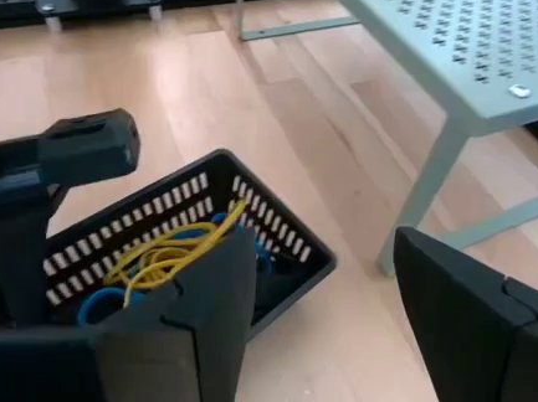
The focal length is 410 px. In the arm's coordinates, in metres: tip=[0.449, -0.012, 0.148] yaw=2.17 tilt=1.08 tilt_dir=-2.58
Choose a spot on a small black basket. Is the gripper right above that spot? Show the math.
Small black basket: at (199, 191)
Going straight down, the gripper lands at: (289, 394)
Error right in the picture: about -0.066 m
Error up in the picture: about 0.116 m
Picture right, in the arm's axes = (cos(yaw), sin(yaw)) = (cos(2.17), sin(2.17)) = (-0.564, 0.826)
Picture up, in the arm's axes = (-sin(yaw), cos(yaw)) = (-0.826, -0.564)
Move = error right * picture right + error up * picture up = -0.066 * (-0.564, 0.826) + 0.116 * (-0.826, -0.564) = (-0.059, -0.120) m
New position = tip + move = (0.449, -0.012) + (-0.059, -0.120) = (0.390, -0.132) m
Distance to move = sqrt((-0.059)^2 + (-0.120)^2) = 0.134 m
Lined up (within 0.02 m)? 0.134 >= 0.02, so no
